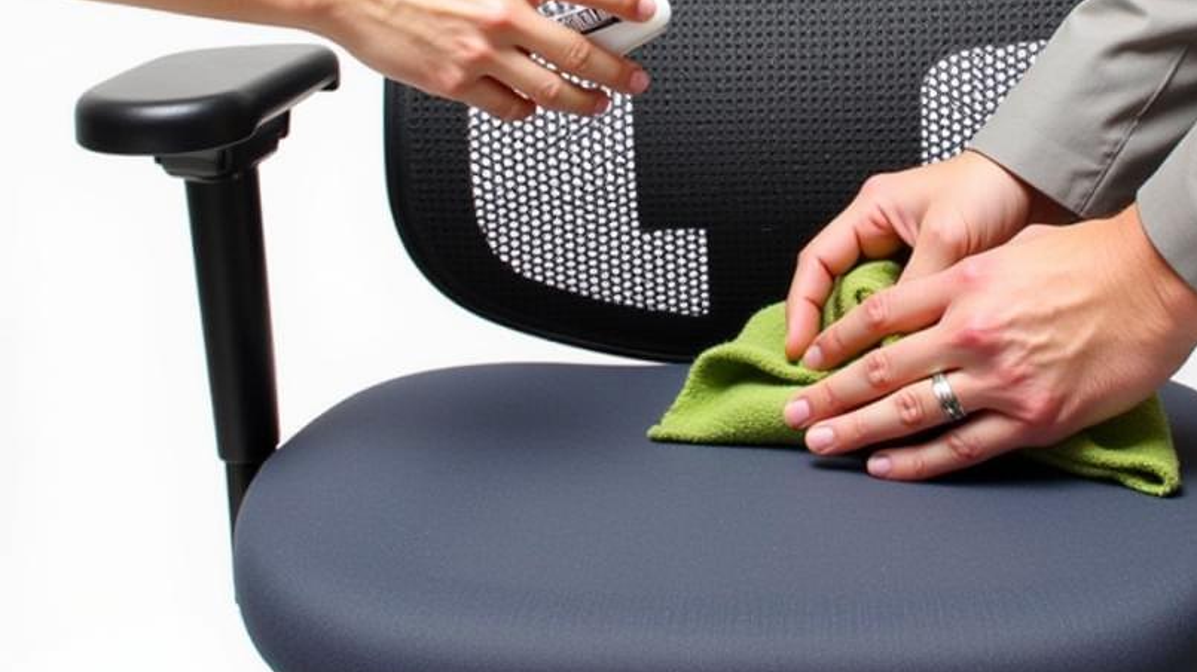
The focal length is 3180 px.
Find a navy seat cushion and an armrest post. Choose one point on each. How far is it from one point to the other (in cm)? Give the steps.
Navy seat cushion: at (730, 586), depth ≈ 136.5 cm
Armrest post: at (220, 201), depth ≈ 156.0 cm
Offset across the image ≈ 29.7 cm
Depth offset = 156.0 − 136.5 = 19.5 cm
Straight-line distance = √(offset across the image² + depth offset²) = √(29.7² + 19.5²) = 35.5 cm
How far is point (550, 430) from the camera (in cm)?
156.4
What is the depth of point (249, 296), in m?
1.579
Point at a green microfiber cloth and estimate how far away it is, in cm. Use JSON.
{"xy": [772, 381], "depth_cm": 155.3}
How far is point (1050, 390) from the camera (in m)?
1.445
